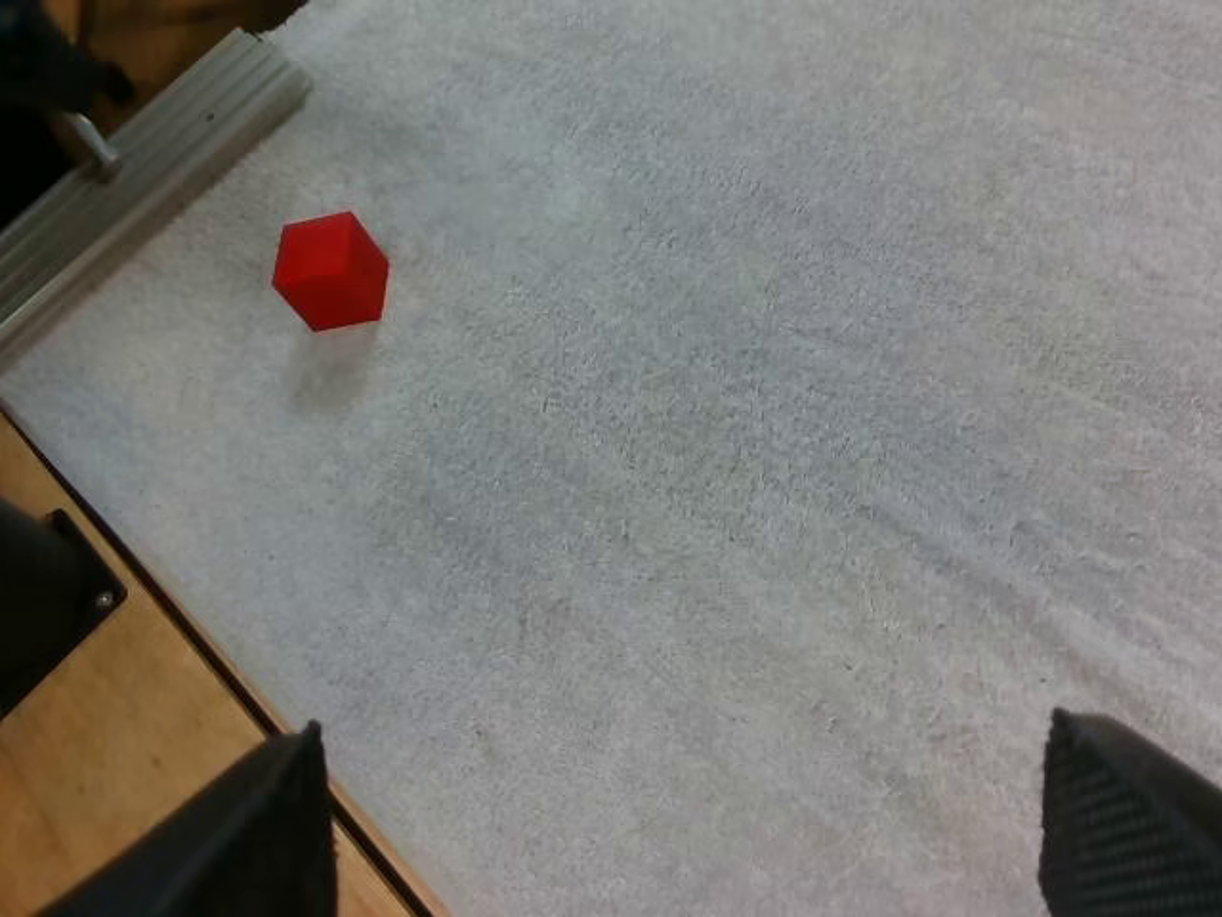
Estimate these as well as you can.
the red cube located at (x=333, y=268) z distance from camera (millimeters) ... 565
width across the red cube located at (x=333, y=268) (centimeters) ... 5.9
